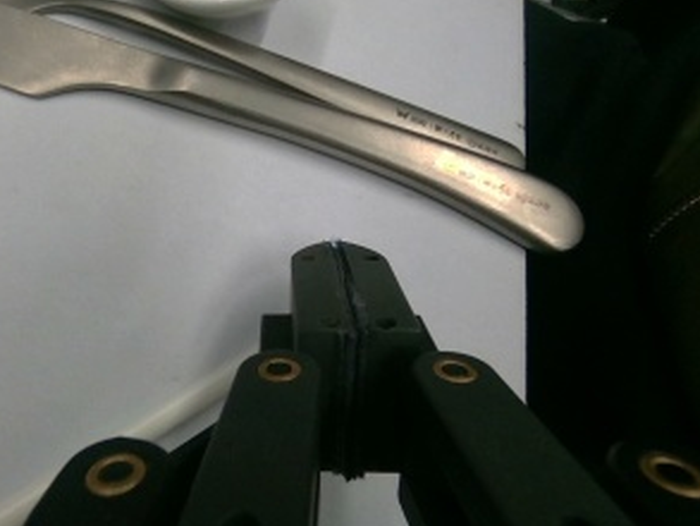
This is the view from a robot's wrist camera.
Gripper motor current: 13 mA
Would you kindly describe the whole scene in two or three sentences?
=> A black gripper with brass-coloured rings at its joints reaches over a white surface. Two metal utensils lie side by side near the top, with their handle ends pointing to the right. The area beyond the right edge of the surface is dark, and a pale, thin, rod-like object is partly visible at the lower left.
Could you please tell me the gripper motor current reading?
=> It is 13 mA.
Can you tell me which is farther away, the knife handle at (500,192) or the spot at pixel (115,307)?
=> The knife handle at (500,192).
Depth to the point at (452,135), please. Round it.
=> 15 centimeters.
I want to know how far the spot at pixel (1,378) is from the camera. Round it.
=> 9 centimeters.
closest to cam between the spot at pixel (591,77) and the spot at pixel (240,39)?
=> The spot at pixel (240,39).
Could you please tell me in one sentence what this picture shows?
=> The picture shows a black gripper with its jaws closed over a white surface, with metal cutlery lying just beyond it.
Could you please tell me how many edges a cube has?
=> A cube has twelve edges.
